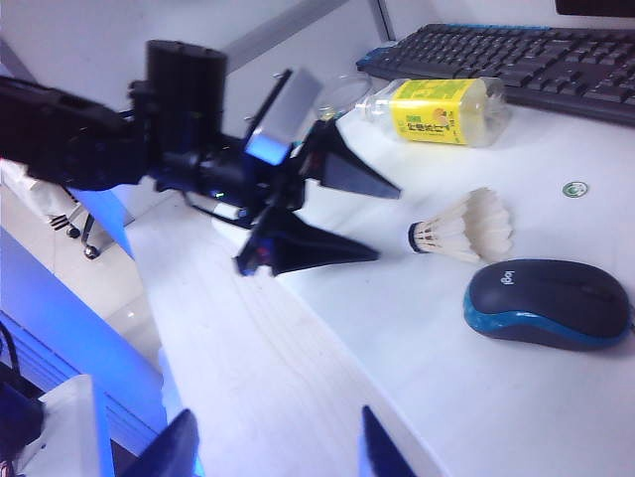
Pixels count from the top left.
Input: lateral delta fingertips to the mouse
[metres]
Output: Right by 0.146 metres.
